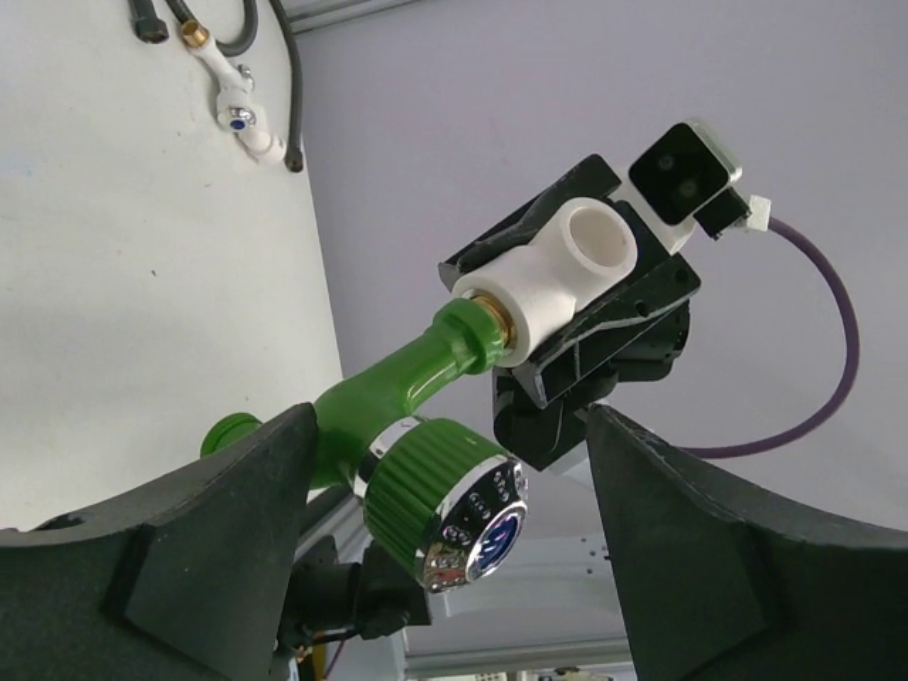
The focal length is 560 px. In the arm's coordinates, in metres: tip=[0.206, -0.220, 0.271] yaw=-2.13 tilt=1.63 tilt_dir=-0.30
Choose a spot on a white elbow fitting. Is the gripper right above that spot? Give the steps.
White elbow fitting: at (582, 254)
Where the gripper would land: (396, 422)
Gap right in the image ≈ -0.002 m
Gap up in the image ≈ 0.069 m
Image right, in the arm's axes = (cos(yaw), sin(yaw)) = (cos(-2.13), sin(-2.13)) = (-0.531, -0.848)
Image up, in the arm's axes = (-sin(yaw), cos(yaw)) = (0.848, -0.531)
Move = gap right × image right + gap up × image up = -0.002 × (-0.531, -0.848) + 0.069 × (0.848, -0.531) = (0.060, -0.035) m
Target = tip + move = (0.206, -0.220) + (0.060, -0.035) = (0.266, -0.255) m
Length of the move = √(0.060² + (-0.035)²) = 0.069 m
Lined up (within 0.02 m)? 0.069 ≥ 0.02, so no
